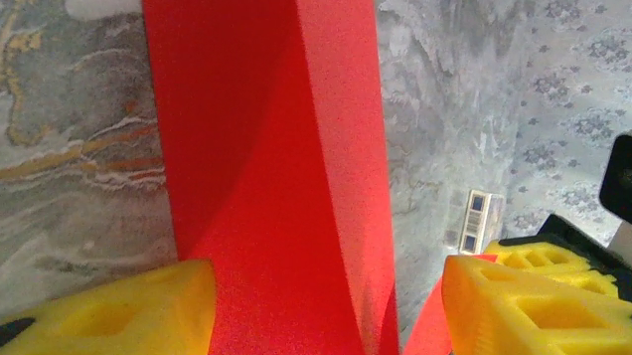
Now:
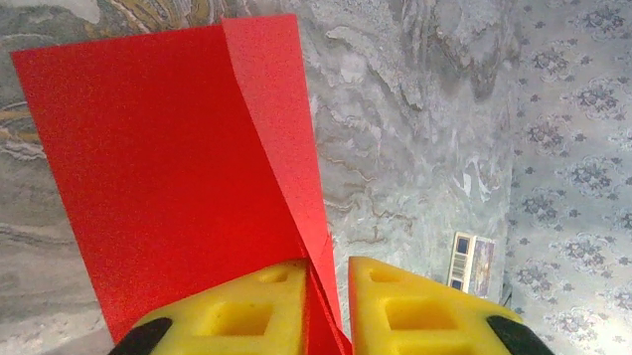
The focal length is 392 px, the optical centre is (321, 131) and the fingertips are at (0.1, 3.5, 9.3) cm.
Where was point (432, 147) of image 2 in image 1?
[459, 111]
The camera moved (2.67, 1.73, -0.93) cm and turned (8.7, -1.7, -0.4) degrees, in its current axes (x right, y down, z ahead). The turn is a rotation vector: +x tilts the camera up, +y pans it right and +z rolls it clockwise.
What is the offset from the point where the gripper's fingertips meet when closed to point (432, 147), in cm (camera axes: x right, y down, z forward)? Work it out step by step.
In image 1: (459, 111)
Lens distortion: small
Without the rotation = (459, 111) rotated by (-8.7, 1.7, 0.4) degrees = (473, 172)
Shift in x = 473 - 432 = 41 px
Pixels from centre = 473 - 321 = 152 px
Depth = (focal length × move right - pixels from centre × move ahead) / shift = (392 × 2.67 - 152 × (-0.93)) / 41 = (1046.64 - (-141.36)) / 41 = 1188 / 41 = 29.0 cm
Right of the camera = (x - centre x) × depth / focal length = (432 - 321) × 29.0 / 392 = 8.2 cm
Down from the camera = (y - centre y) × depth / focal length = (147 - 131) × 29.0 / 392 = 1.2 cm
From the fingertips = (right, down, depth) - fingertips = (8.2, 1.2, 29.0) - (0.1, 3.5, 9.3) = (8.1, -2.3, 19.7) cm
Would the fingertips close on that exact spot? no
